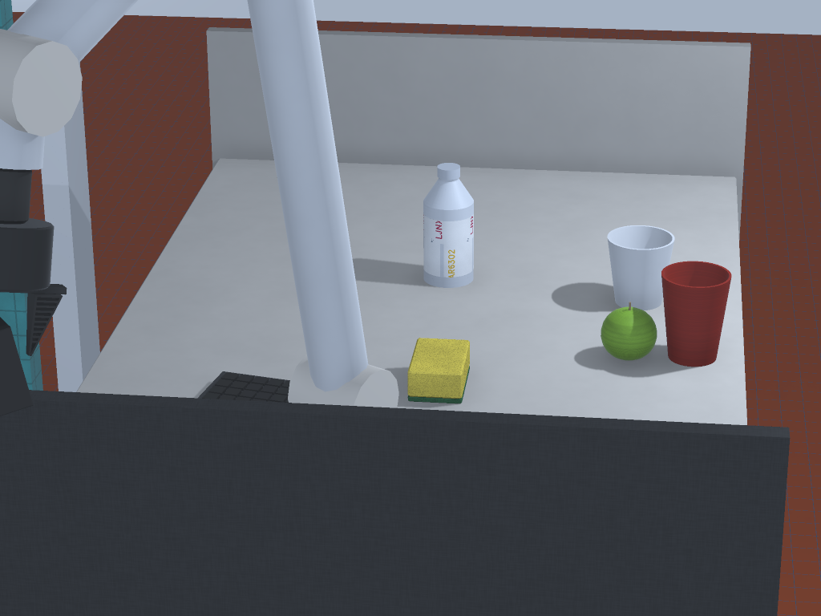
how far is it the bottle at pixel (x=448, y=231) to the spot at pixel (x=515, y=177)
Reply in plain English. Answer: A straight line from the bottle at pixel (x=448, y=231) to the spot at pixel (x=515, y=177) would be 0.44 metres long.
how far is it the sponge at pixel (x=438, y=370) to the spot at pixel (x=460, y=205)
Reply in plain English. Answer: A straight line from the sponge at pixel (x=438, y=370) to the spot at pixel (x=460, y=205) would be 0.35 metres long.
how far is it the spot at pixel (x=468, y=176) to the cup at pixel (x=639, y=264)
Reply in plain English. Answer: A straight line from the spot at pixel (x=468, y=176) to the cup at pixel (x=639, y=264) would be 0.56 metres long.
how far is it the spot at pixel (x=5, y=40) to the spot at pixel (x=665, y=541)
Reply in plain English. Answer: A straight line from the spot at pixel (x=5, y=40) to the spot at pixel (x=665, y=541) would be 0.71 metres long.
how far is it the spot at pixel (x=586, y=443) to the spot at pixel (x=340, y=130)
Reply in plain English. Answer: A straight line from the spot at pixel (x=586, y=443) to the spot at pixel (x=340, y=130) would be 1.46 metres long.
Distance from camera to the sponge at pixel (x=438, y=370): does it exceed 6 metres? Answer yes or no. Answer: no
